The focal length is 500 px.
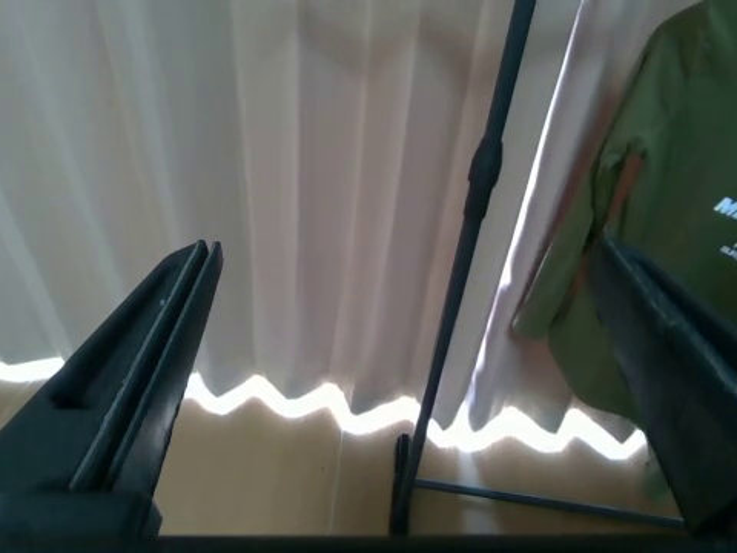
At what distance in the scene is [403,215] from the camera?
88.8 centimetres

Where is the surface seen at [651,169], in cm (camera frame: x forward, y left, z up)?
(66.0, -37.6, 14.2)

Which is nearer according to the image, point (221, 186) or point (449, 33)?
point (449, 33)

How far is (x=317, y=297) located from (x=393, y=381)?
11.63 inches

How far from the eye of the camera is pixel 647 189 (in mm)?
678

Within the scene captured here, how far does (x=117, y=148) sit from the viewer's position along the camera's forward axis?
32.86 inches

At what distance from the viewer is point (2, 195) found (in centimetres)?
91.4

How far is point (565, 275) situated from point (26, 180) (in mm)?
973

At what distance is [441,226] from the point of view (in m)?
0.901

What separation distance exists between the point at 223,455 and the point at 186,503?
4.90 inches

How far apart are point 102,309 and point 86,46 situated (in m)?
0.571

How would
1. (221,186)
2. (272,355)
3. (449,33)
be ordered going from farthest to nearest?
1. (272,355)
2. (221,186)
3. (449,33)

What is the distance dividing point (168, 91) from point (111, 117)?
0.118 metres

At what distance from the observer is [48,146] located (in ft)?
2.762

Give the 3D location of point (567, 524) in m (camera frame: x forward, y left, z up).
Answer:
(1.032, -0.413, -0.517)

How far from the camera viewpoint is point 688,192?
62.2cm

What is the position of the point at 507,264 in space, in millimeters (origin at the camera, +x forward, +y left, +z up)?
(910, -252, 22)

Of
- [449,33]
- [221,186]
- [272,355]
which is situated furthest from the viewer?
[272,355]

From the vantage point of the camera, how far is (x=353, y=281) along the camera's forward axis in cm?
99.5

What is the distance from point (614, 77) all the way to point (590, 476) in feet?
2.819

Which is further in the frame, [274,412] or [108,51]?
[274,412]

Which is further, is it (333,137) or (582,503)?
(582,503)

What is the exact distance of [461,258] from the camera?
2.069 ft
